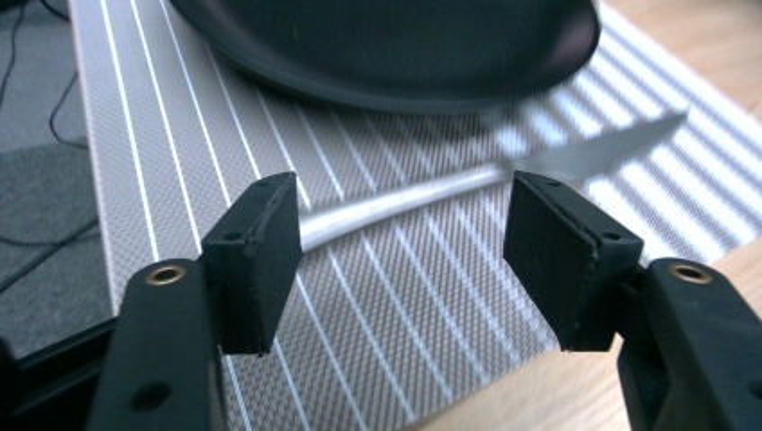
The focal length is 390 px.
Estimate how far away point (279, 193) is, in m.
0.091
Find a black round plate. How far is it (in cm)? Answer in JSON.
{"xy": [401, 56], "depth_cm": 19.1}
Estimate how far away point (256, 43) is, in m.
0.175
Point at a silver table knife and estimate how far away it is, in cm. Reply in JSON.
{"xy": [572, 162], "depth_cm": 16.6}
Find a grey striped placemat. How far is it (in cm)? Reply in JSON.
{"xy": [410, 322], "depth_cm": 12.2}
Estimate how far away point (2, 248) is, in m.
0.768
